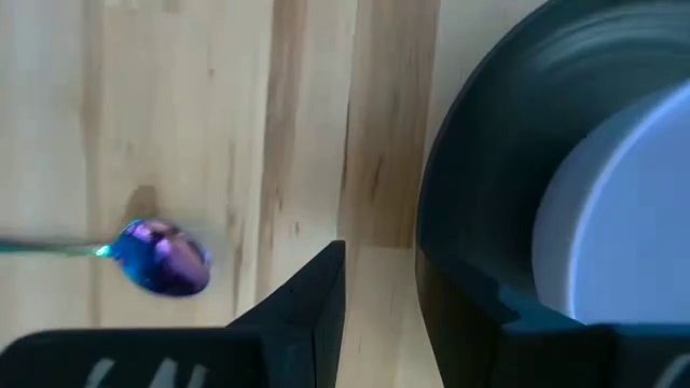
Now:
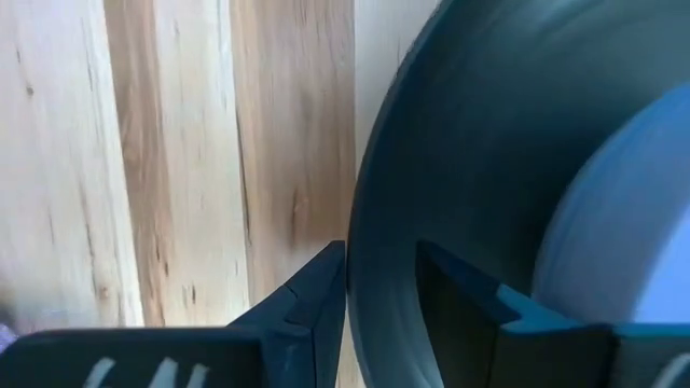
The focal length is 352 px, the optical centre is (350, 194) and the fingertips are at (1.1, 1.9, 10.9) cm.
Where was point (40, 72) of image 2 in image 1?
[222, 63]
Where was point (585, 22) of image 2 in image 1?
[592, 60]
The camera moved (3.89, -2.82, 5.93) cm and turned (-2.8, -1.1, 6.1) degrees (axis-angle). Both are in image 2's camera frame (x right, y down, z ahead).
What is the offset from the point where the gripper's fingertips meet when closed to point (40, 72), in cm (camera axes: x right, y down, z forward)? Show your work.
Match in image 1: (222, 63)
Lens distortion: small
Corrected for the turn = (222, 63) rotated by (2.8, 1.1, -6.1) degrees = (213, 58)
Disparity in x = 213 - 40 = 173 px
Pixels from centre = 213 - 350 = -137 px
Depth = (focal length * move right - pixels from centre * move ahead) / disparity = (352 * 3.89 - (-137) * 5.93) / 173 = (1369.28 - (-812.41)) / 173 = 2181.69 / 173 = 12.6 cm
Right of the camera ≈ -11.3 cm
Down from the camera ≈ -4.4 cm
Offset = (right, down, depth) - fingertips = (-11.3, -4.4, 12.6) - (1.1, 1.9, 10.9) = (-12.4, -6.3, 1.7) cm
Would closing now pinch that exact spot? no
